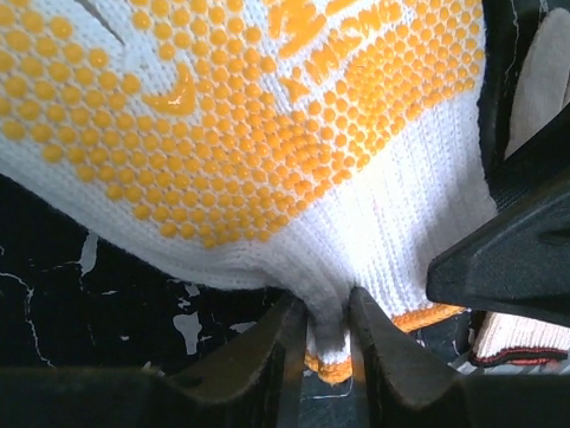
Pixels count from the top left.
Must the jaws be moved left so they line up with the orange-dotted glove located at (254, 118)?
A) Yes B) No
=> A
Work out how far the orange-dotted glove located at (254, 118) is from the camera's viewpoint.
A) 10.8 centimeters B) 5.0 centimeters
=> A
